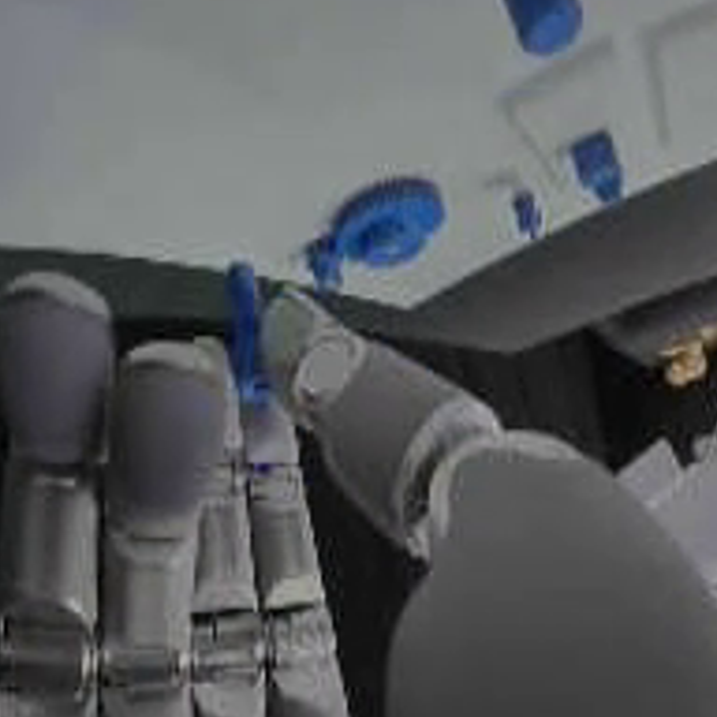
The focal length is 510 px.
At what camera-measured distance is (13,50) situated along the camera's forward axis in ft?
0.387

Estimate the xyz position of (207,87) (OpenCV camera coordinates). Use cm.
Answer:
(-5.0, -7.6, 16.5)

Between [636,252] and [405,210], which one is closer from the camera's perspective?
[405,210]

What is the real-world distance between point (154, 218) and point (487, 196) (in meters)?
0.183

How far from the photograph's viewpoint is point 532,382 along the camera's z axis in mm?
1837

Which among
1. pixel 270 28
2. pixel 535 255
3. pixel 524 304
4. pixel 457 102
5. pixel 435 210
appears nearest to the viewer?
pixel 270 28

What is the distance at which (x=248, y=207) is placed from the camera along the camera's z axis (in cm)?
23.9

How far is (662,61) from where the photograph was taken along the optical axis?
0.196 m

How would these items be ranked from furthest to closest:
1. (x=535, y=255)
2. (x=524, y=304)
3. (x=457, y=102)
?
(x=524, y=304) → (x=535, y=255) → (x=457, y=102)

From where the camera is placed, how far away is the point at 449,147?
242mm

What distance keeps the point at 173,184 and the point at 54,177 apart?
4.9 centimetres

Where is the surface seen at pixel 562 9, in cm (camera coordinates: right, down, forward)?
(4.3, -6.4, 10.2)

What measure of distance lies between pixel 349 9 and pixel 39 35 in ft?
0.294

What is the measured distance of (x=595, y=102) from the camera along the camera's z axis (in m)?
0.222

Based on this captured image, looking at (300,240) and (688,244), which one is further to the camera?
(688,244)

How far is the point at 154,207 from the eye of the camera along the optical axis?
0.214 meters

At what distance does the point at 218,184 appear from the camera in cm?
21.6

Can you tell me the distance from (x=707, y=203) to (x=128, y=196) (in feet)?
1.411

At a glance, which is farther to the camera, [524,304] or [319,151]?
[524,304]

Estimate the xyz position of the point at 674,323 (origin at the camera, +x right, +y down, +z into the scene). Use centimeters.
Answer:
(90.2, -12.8, 131.2)

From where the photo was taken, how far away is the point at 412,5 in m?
0.156

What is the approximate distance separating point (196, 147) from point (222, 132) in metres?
0.011

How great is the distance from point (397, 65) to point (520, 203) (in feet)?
0.399
